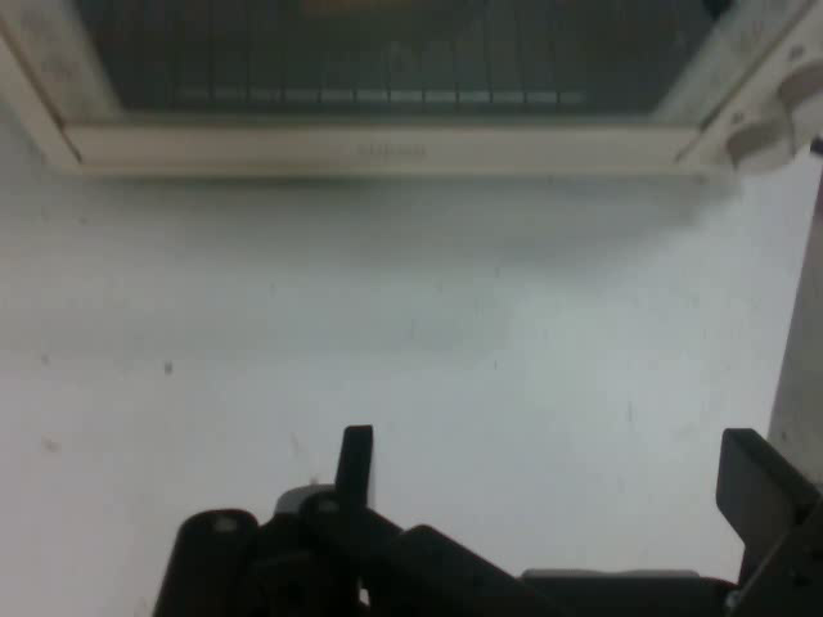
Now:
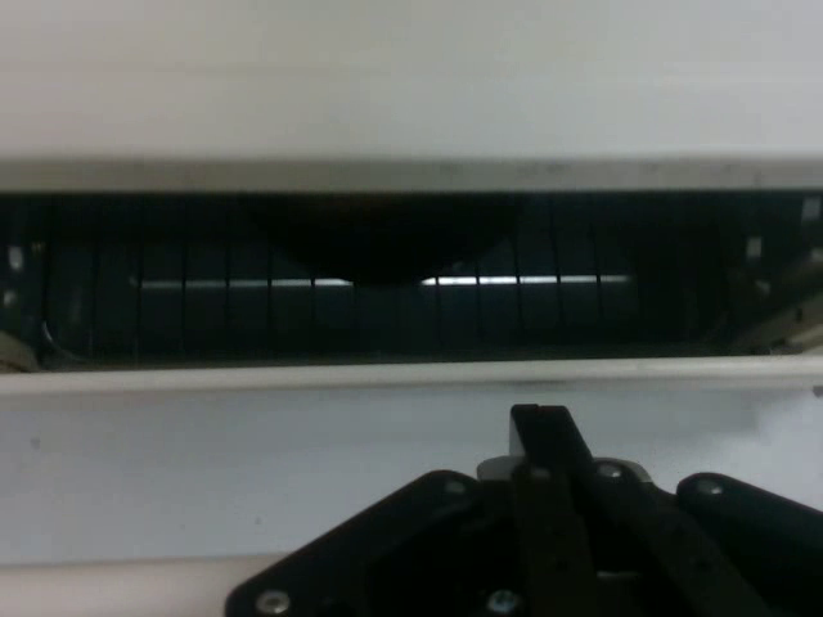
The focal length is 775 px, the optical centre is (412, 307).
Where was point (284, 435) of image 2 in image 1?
[297, 216]
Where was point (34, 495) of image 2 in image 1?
[86, 257]
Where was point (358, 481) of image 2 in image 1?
[359, 253]
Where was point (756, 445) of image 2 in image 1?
[692, 230]
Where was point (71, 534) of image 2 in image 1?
[118, 288]
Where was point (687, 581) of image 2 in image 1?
on the gripper
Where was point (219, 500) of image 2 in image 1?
[243, 265]
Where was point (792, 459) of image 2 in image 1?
[723, 241]
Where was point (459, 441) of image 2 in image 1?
[444, 224]
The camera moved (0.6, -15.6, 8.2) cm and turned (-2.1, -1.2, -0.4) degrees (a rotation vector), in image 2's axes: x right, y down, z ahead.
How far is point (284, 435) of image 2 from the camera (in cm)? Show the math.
Match in image 1: (297, 216)
Lens distortion: small
Corrected for the turn = (297, 216) rotated by (2.1, 1.2, 0.4) degrees = (314, 187)
Parallax in y = 187 - 435 = -248 px
Pixels from centre = 187 - 307 = -120 px
Depth = (focal length × move down - pixels from centre × move ahead) / parallax = (775 × (-15.6) - (-120) × 8.2) / (-248) = (-12090 - (-984)) / (-248) = -11106 / (-248) = 44.8 cm
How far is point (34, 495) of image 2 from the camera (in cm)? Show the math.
Match in image 1: (86, 257)
Lens distortion: small
Corrected for the turn = (86, 257) rotated by (2.1, 1.2, 0.4) degrees = (104, 227)
Parallax in y = 227 - 495 = -268 px
Pixels from centre = 227 - 307 = -80 px
Depth = (focal length × move down - pixels from centre × move ahead) / parallax = (775 × (-15.6) - (-80) × 8.2) / (-268) = (-12090 - (-656)) / (-268) = -11434 / (-268) = 42.7 cm
